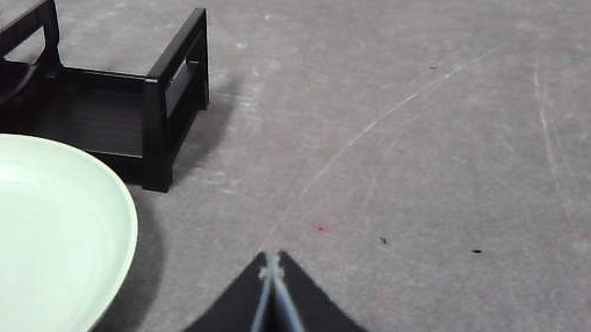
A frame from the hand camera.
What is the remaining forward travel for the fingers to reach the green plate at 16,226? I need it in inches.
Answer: 6.0
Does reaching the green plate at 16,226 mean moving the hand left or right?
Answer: left
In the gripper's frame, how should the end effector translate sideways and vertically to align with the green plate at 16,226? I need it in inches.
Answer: left by 5.7; down by 2.7
